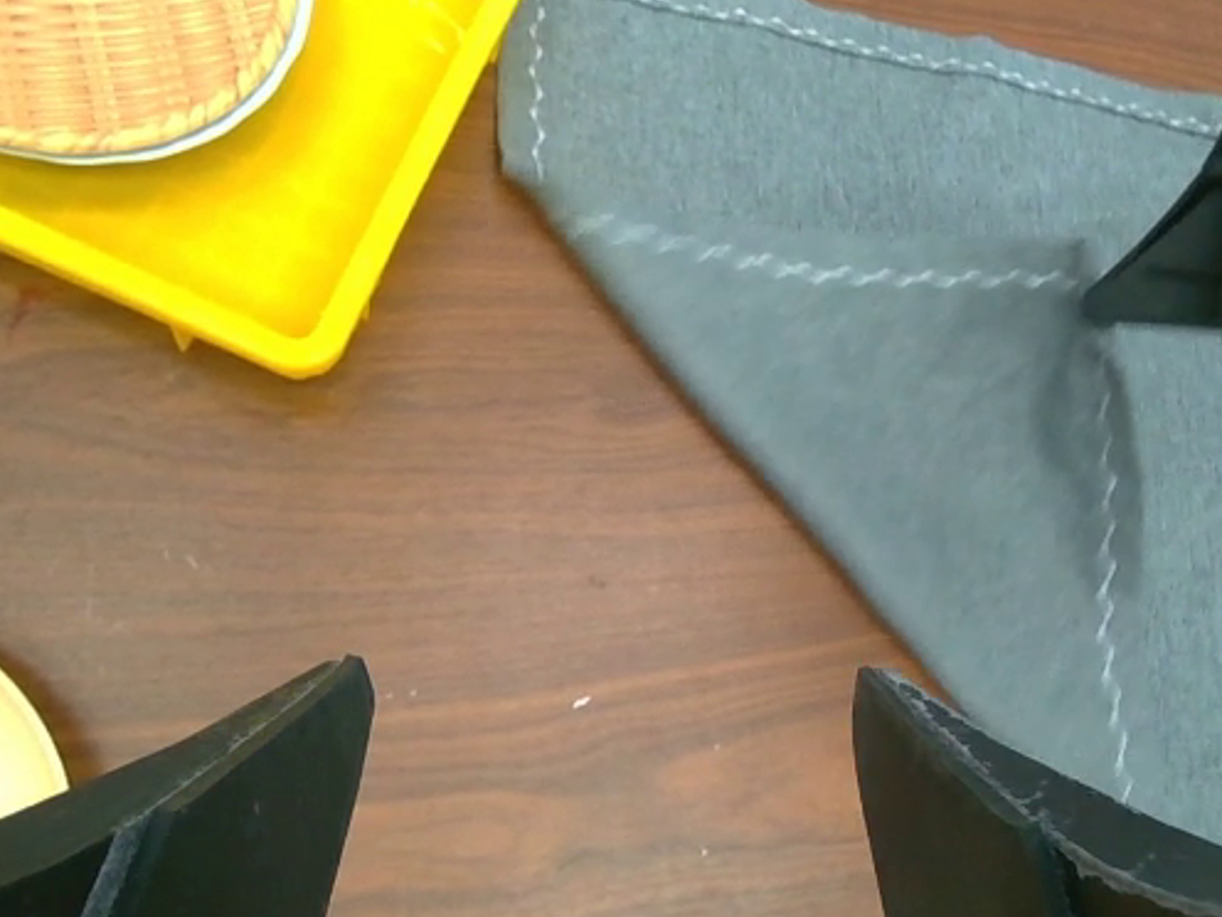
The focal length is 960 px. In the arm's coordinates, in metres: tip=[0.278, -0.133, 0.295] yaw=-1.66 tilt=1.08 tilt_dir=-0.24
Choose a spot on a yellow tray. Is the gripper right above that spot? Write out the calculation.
Yellow tray: at (254, 237)
Where the gripper would land: (448, 721)
Offset right in the picture ≈ -0.095 m
Offset up in the picture ≈ 0.207 m
Picture right, in the arm's axes = (cos(yaw), sin(yaw)) = (cos(-1.66), sin(-1.66)) = (-0.089, -0.996)
Picture up, in the arm's axes = (-sin(yaw), cos(yaw)) = (0.996, -0.089)
Move = offset right × picture right + offset up × picture up = -0.095 × (-0.089, -0.996) + 0.207 × (0.996, -0.089) = (0.215, 0.076) m
New position = tip + move = (0.278, -0.133) + (0.215, 0.076) = (0.493, -0.057) m
Length of the move = √(0.215² + 0.076²) = 0.228 m
Lined up (within 0.02 m)? 0.228 ≥ 0.02, so no
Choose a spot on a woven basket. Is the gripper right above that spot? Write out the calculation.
Woven basket: at (40, 40)
Where the gripper would land: (448, 721)
Offset right in the picture ≈ -0.176 m
Offset up in the picture ≈ 0.261 m
Picture right, in the arm's axes = (cos(yaw), sin(yaw)) = (cos(-1.66), sin(-1.66)) = (-0.089, -0.996)
Picture up, in the arm's axes = (-sin(yaw), cos(yaw)) = (0.996, -0.089)
Move = offset right × picture right + offset up × picture up = -0.176 × (-0.089, -0.996) + 0.261 × (0.996, -0.089) = (0.276, 0.152) m
New position = tip + move = (0.278, -0.133) + (0.276, 0.152) = (0.554, 0.019) m
Length of the move = √(0.276² + 0.152²) = 0.315 m
Lined up (within 0.02 m)? 0.315 ≥ 0.02, so no
